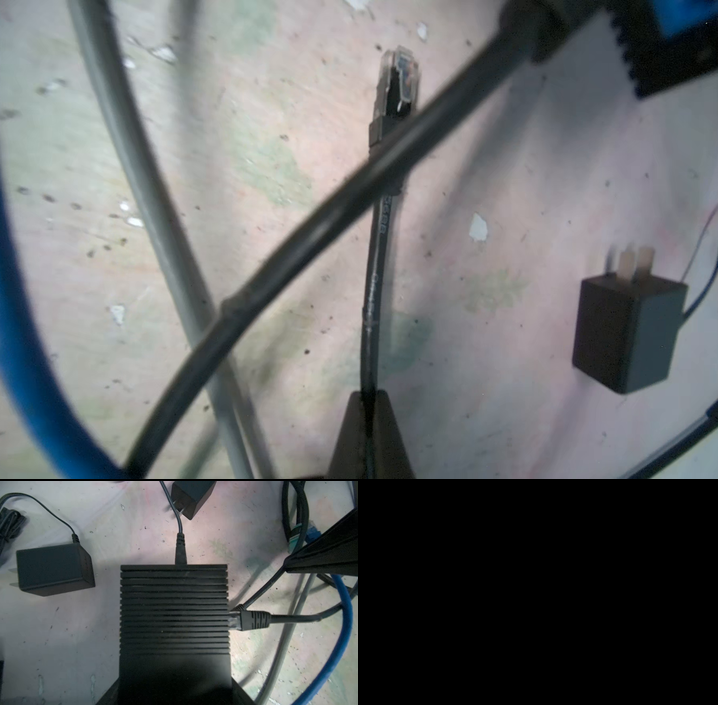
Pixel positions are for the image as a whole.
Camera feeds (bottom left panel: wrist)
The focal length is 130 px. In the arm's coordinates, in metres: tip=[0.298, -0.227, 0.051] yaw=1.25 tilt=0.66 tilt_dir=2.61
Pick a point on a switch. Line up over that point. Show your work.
Switch: at (174, 607)
Spot straight below the gripper: (166, 661)
Error right in the image ≈ -0.003 m
Error up in the image ≈ 0.044 m
Image right, in the arm's axes = (cos(yaw), sin(yaw)) = (cos(1.25), sin(1.25)) = (0.315, 0.949)
Image up, in the arm's axes = (-sin(yaw), cos(yaw)) = (-0.949, 0.315)
Move = error right × image right + error up × image up = -0.003 × (0.315, 0.949) + 0.044 × (-0.949, 0.315) = (-0.043, 0.011) m
Target = tip + move = (0.298, -0.227) + (-0.043, 0.011) = (0.255, -0.216) m
Length of the move = √((-0.043)² + 0.011²) = 0.044 m
Lined up before the move (within 0.02 m)? 0.044 ≥ 0.02, so no
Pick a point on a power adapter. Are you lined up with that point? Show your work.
Power adapter: at (191, 496)
Spot straight below the gripper: (166, 661)
Error right in the image ≈ 0.024 m
Error up in the image ≈ 0.167 m
Image right, in the arm's axes = (cos(yaw), sin(yaw)) = (cos(1.25), sin(1.25)) = (0.315, 0.949)
Image up, in the arm's axes = (-sin(yaw), cos(yaw)) = (-0.949, 0.315)
Move = error right × image right + error up × image up = 0.024 × (0.315, 0.949) + 0.167 × (-0.949, 0.315) = (-0.151, 0.075) m
Target = tip + move = (0.298, -0.227) + (-0.151, 0.075) = (0.147, -0.152) m
Length of the move = √((-0.151)² + 0.075²) = 0.169 m
Lined up (within 0.02 m)? 0.169 ≥ 0.02, so no
